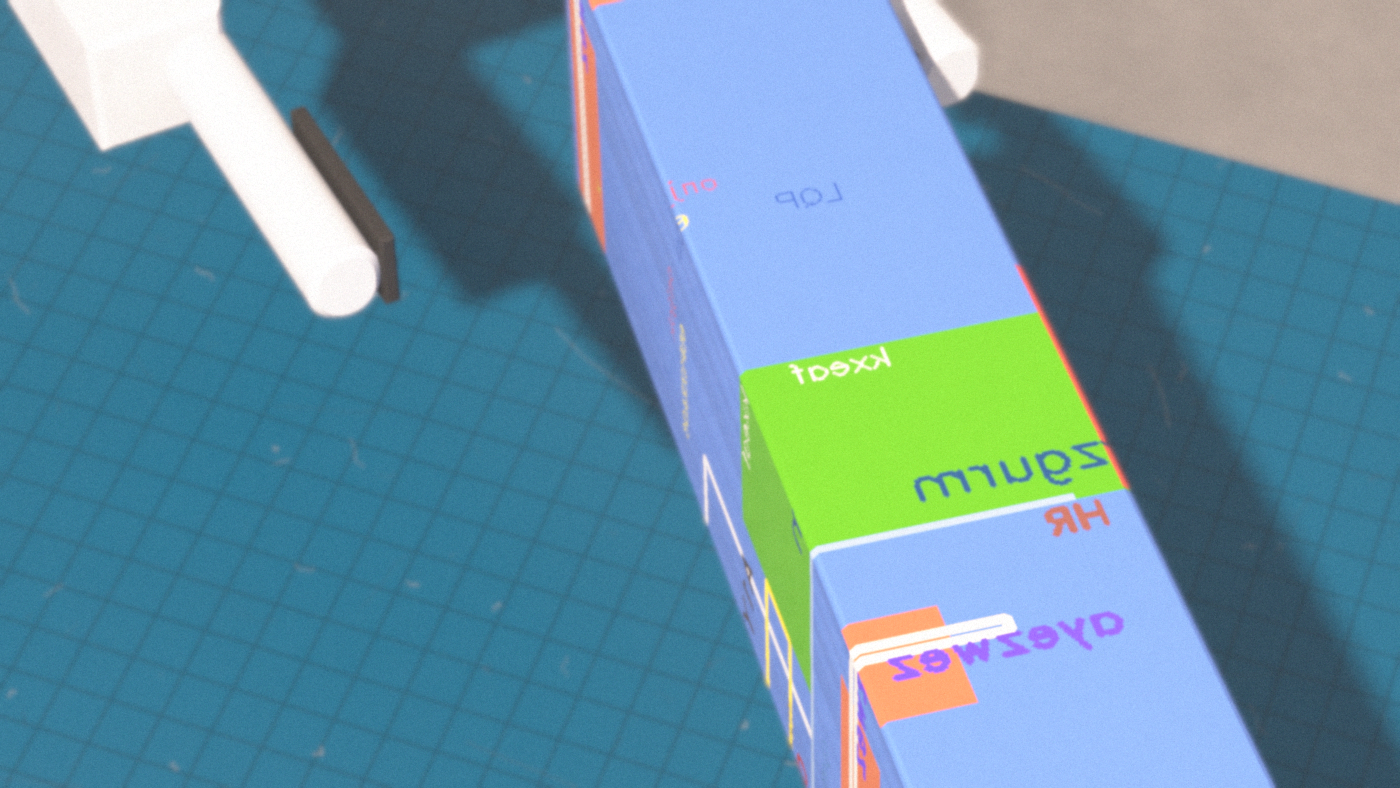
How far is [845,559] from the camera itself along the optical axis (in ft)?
1.557

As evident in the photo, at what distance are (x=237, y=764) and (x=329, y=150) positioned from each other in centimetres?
21.9

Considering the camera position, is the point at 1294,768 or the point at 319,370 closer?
the point at 1294,768

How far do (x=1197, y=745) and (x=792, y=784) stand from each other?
0.984 ft

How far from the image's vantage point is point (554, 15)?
867 mm

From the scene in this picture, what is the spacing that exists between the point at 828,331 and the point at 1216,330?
0.325 metres

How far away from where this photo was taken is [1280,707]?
0.760 m

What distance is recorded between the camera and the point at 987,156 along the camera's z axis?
2.769 ft

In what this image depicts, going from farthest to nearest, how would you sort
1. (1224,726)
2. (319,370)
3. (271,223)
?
(319,370), (271,223), (1224,726)

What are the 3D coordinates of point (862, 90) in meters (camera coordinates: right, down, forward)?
(0.022, -0.041, 0.538)

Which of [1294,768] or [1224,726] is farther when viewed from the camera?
[1294,768]

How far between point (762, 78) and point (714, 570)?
0.818 ft

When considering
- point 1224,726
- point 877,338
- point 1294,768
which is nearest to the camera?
point 1224,726

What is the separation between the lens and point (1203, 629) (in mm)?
771

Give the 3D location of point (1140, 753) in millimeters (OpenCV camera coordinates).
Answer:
(50, 40, 452)

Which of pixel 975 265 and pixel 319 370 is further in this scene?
pixel 319 370

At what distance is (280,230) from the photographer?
0.551 metres

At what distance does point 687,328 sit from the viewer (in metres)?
0.529

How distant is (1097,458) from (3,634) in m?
0.335

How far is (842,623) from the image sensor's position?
0.468m

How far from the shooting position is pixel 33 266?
32.35 inches

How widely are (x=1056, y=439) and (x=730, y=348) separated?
0.143 ft

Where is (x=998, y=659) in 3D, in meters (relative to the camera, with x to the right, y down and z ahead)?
(0.034, 0.031, 0.462)
